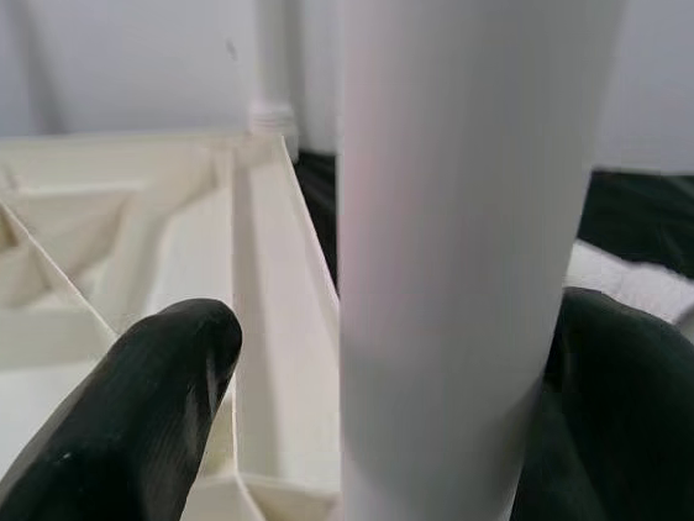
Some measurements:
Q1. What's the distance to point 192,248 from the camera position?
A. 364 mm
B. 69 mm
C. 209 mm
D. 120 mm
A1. A

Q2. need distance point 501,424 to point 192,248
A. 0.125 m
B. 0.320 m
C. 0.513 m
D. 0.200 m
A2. B

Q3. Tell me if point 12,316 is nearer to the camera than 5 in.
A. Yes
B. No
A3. B

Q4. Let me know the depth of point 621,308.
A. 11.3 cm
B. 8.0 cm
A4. B

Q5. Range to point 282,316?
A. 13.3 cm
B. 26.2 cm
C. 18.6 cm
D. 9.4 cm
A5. B

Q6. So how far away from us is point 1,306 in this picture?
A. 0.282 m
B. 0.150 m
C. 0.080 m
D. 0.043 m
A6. A

